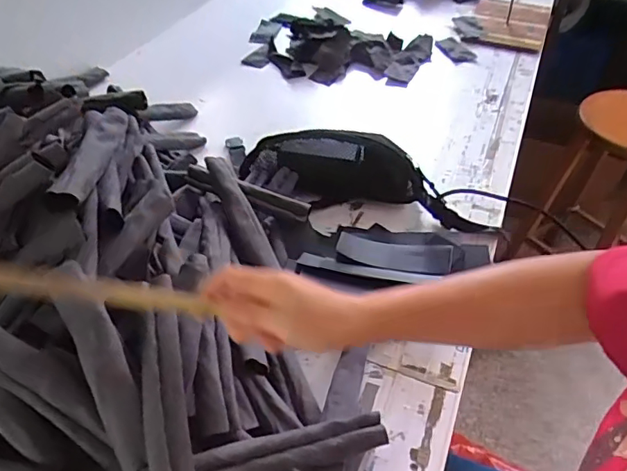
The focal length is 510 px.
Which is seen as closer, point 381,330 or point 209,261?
point 381,330

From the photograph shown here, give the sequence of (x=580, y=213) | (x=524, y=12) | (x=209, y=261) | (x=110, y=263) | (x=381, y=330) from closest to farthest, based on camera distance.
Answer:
1. (x=381, y=330)
2. (x=110, y=263)
3. (x=209, y=261)
4. (x=524, y=12)
5. (x=580, y=213)

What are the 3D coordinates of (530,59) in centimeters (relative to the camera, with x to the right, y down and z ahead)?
(51.0, -41.4, 119.4)

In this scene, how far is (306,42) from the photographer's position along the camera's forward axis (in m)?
1.134

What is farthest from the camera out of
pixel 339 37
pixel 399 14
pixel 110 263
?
pixel 399 14

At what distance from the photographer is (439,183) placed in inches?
33.20

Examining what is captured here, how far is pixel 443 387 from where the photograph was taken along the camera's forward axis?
57.7cm

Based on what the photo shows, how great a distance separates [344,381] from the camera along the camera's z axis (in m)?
0.551

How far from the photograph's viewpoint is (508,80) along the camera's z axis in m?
1.114

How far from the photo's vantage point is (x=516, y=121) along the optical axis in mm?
982

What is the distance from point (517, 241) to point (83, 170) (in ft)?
4.317

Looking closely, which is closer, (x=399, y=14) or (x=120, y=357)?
(x=120, y=357)

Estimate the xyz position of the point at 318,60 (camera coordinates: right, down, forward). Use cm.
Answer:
(1.0, -37.8, 109.4)

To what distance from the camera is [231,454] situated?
452mm

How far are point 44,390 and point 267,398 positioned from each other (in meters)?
0.205

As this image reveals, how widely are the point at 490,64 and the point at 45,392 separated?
3.610 ft

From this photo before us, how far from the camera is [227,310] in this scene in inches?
16.14

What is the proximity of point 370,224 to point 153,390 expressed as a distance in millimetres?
429

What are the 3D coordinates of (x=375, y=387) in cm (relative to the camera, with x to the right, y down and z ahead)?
(7.1, 17.2, 57.6)

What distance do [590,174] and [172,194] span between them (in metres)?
1.322

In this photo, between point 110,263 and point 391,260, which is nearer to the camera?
point 110,263

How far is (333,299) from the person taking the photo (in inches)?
16.47

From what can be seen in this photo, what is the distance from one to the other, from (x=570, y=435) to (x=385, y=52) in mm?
1063
